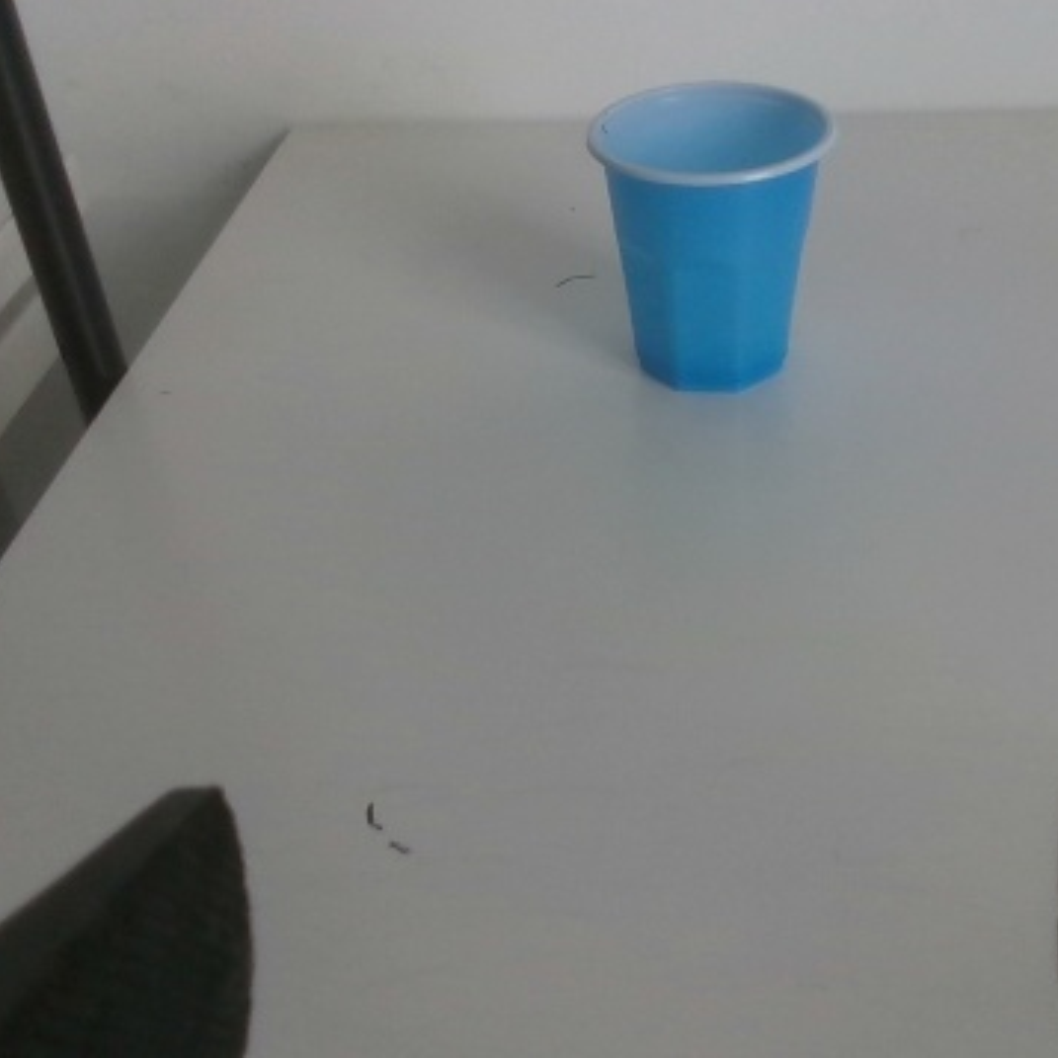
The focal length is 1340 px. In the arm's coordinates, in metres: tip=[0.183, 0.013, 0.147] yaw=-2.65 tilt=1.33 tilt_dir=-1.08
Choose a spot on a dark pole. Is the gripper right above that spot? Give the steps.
Dark pole: at (28, 185)
Spot straight below the gripper: below the picture
Offset right in the picture ≈ -0.180 m
Offset up in the picture ≈ 0.316 m
Picture right, in the arm's axes = (cos(yaw), sin(yaw)) = (cos(-2.65), sin(-2.65)) = (-0.882, -0.472)
Picture up, in the arm's axes = (-sin(yaw), cos(yaw)) = (0.472, -0.882)
Move = offset right * picture right + offset up * picture up = -0.180 * (-0.882, -0.472) + 0.316 * (0.472, -0.882) = (0.308, -0.194) m
Target = tip + move = (0.183, 0.013) + (0.308, -0.194) = (0.491, -0.181) m
Distance to move = sqrt(0.308^2 + (-0.194)^2) = 0.364 m
Lined up (within 0.02 m)? 0.364 >= 0.02, so no
